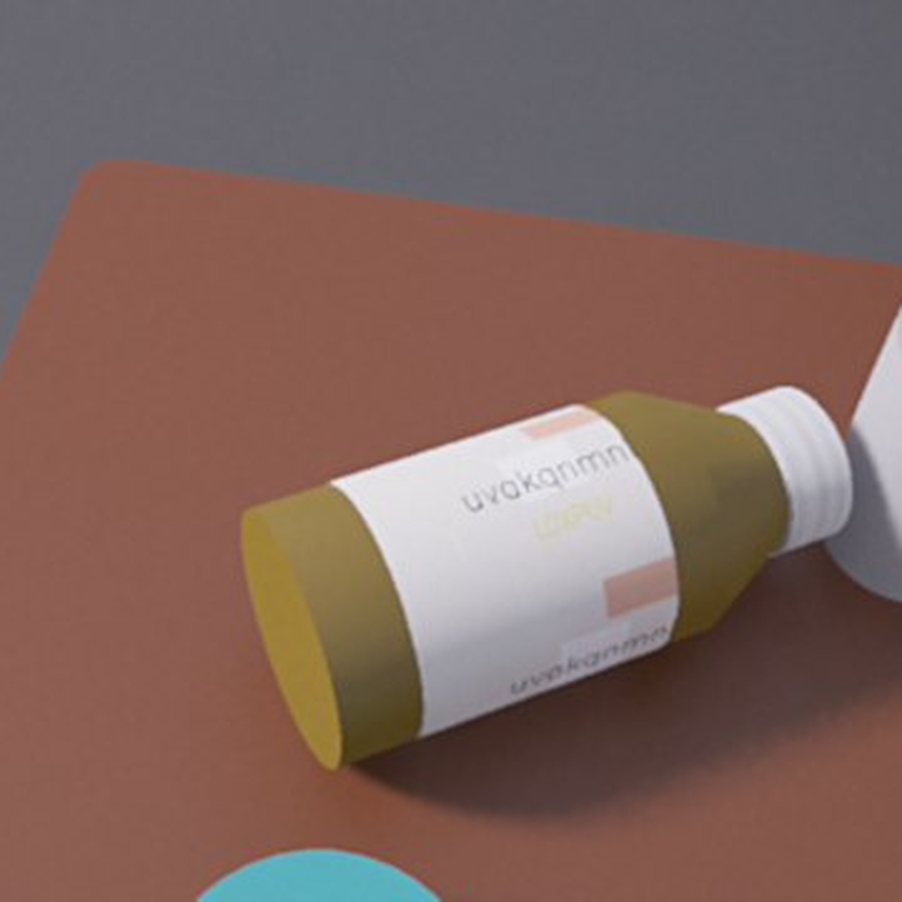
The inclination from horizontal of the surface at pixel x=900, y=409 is 90 degrees.
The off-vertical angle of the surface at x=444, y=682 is 19 degrees.
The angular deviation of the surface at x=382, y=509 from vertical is 79 degrees.
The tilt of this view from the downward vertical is 39 degrees.
